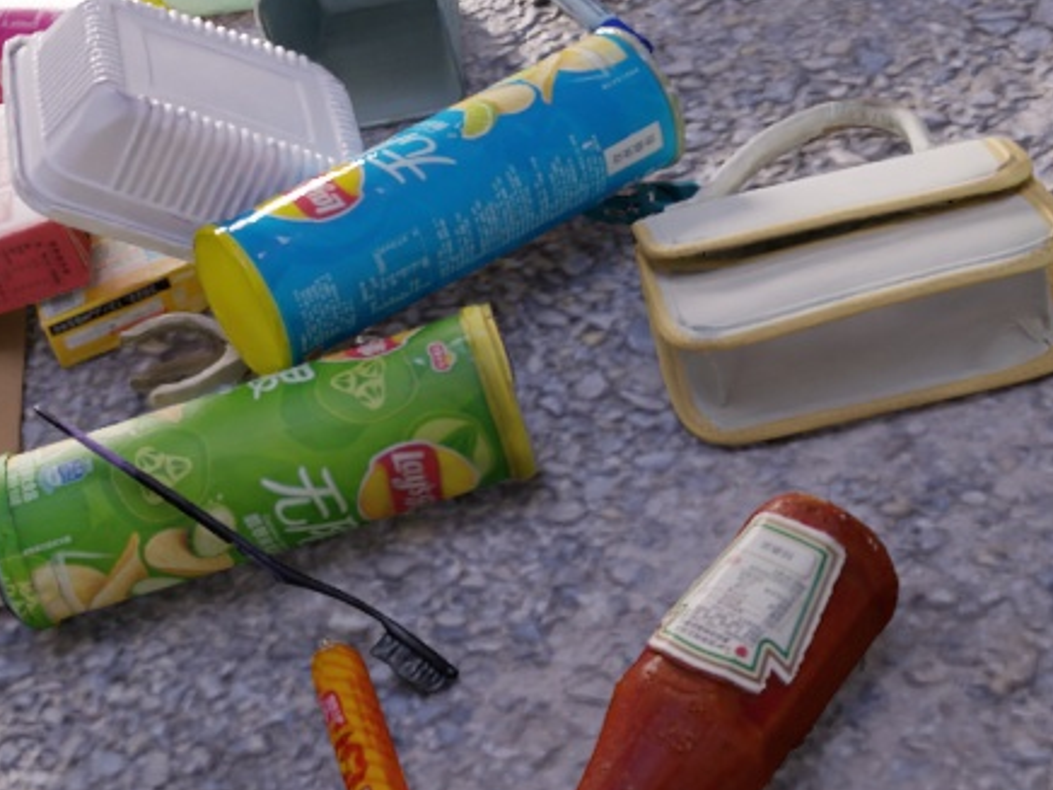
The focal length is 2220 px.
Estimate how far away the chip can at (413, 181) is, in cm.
94.9
